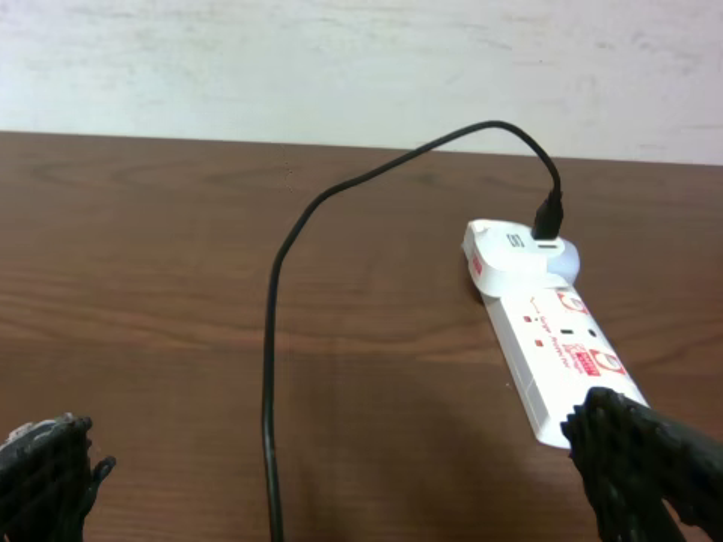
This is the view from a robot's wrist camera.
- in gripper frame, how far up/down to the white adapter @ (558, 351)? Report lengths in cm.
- down 9.1 cm
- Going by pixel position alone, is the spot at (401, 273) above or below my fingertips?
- above
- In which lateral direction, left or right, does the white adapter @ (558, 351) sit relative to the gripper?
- right
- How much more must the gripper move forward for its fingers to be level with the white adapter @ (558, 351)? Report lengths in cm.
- around 16.8 cm
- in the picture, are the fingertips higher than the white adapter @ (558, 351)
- no
